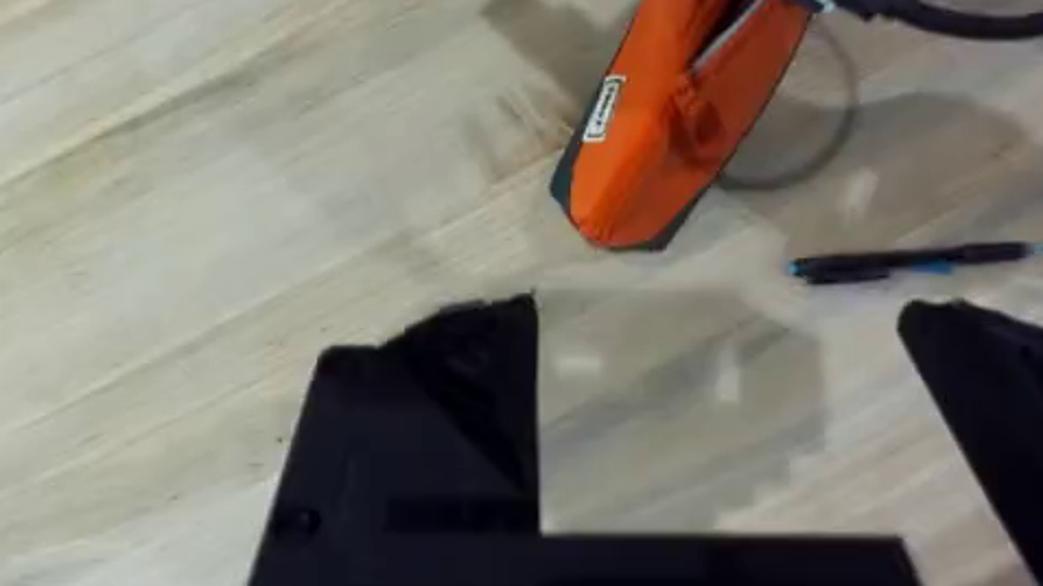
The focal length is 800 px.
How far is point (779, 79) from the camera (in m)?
0.44
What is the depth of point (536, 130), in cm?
47.1
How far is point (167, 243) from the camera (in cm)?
47.1
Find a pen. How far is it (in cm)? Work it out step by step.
Pixel: (917, 261)
Opposite edges: (790, 273), (1039, 253)
Apparent size = √((1039 − 790)² + (273 − 253)²) = 250 px
Actual size ≈ 14.1 cm
Distance = focal length × actual size / apparent size = 800 × 14.1 / 250 = 45.1 cm
